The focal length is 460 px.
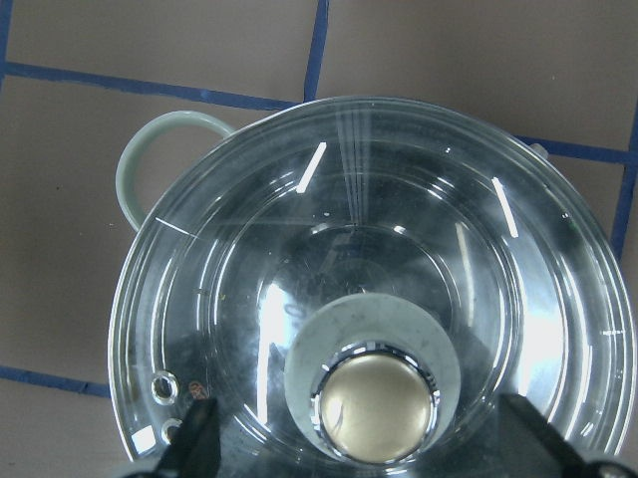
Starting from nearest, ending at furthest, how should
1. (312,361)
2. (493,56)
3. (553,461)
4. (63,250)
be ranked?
(553,461) → (312,361) → (493,56) → (63,250)

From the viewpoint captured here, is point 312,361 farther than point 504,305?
No

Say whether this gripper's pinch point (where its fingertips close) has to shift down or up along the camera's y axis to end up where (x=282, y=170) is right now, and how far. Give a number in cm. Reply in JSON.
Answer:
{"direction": "up", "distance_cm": 9.2}

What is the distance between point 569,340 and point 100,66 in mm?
366

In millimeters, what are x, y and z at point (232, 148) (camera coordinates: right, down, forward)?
(-41, -42, 217)

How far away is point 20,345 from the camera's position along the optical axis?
1.202 ft

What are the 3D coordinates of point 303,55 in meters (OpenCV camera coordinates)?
(-0.013, -0.137, 0.346)

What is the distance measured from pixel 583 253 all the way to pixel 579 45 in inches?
8.06

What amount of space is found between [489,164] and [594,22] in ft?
0.681

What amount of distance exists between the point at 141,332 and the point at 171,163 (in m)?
0.167

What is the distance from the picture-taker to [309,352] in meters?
0.176

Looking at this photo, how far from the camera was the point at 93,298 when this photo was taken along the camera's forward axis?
36.2 cm

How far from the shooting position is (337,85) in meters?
0.345

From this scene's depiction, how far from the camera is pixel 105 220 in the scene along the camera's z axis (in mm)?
359

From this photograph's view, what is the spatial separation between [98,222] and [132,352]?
6.78 inches

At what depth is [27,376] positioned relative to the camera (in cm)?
36.7

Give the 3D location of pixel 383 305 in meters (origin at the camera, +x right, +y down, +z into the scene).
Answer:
(0.024, 0.026, 0.180)

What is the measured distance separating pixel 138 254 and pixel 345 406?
0.124 metres

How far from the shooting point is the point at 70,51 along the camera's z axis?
355mm

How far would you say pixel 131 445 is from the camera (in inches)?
8.65

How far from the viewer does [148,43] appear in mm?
352

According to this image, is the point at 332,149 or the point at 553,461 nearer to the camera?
the point at 553,461

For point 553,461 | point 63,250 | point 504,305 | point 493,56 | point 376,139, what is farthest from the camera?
point 63,250

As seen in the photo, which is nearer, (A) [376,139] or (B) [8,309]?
(A) [376,139]

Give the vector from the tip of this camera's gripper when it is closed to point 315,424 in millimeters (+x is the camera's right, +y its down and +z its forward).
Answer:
(-14, 7, 1)

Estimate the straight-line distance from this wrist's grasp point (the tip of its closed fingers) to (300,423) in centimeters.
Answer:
3.1

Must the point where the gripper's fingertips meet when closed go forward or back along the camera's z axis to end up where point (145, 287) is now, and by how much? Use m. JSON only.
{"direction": "forward", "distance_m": 0.064}
